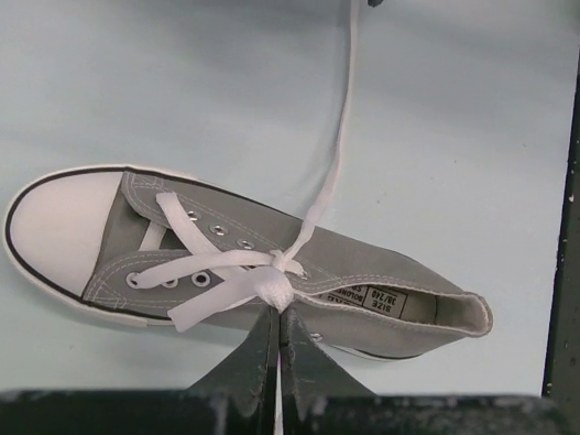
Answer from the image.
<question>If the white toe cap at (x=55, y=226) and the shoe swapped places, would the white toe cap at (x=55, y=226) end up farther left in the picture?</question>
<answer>no</answer>
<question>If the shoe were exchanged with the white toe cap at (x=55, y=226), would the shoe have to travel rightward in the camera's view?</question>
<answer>no</answer>
